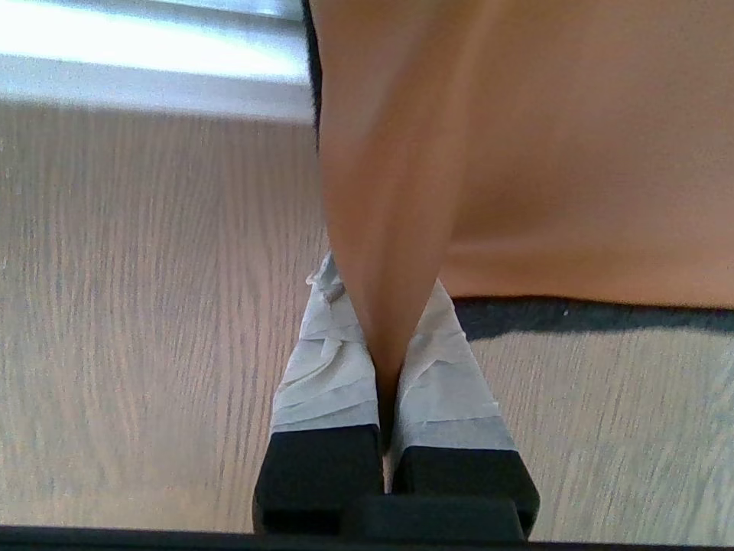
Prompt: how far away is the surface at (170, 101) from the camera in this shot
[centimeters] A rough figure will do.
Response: roughly 26 centimeters

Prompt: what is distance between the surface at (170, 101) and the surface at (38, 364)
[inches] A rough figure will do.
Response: roughly 7 inches

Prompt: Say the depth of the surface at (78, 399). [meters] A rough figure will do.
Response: roughly 0.29 meters

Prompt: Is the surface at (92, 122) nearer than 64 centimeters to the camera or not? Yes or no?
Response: yes

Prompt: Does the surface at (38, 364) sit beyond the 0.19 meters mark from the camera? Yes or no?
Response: yes

